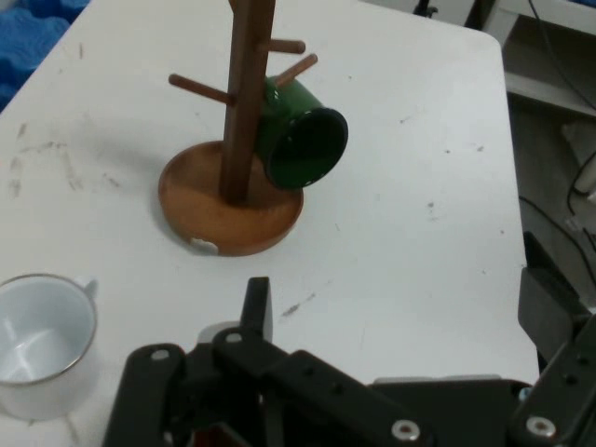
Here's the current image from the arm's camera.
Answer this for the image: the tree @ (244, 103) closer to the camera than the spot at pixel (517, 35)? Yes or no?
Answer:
yes
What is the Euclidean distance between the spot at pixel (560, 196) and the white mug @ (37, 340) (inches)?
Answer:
roughly 69.2 in
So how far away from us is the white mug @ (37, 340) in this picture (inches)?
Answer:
roughly 17.1 in
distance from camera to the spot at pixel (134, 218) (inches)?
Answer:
roughly 21.8 in
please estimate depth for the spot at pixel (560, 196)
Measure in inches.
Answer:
roughly 72.3 in
